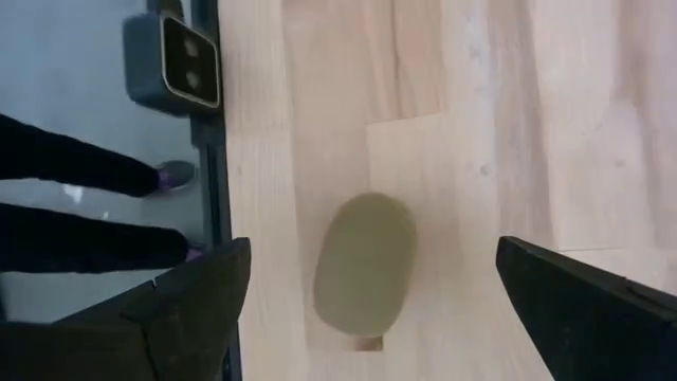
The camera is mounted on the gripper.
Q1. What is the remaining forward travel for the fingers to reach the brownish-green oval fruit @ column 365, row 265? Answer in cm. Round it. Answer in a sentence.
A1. In the gripper's forward direction, the gap from the tips to the brownish-green oval fruit @ column 365, row 265 measures 4 cm.

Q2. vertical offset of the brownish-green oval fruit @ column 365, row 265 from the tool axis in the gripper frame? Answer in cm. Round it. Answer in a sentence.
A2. The TCP, moving up or down in the tool frame to center on the brownish-green oval fruit @ column 365, row 265, needs to go 3 cm down.

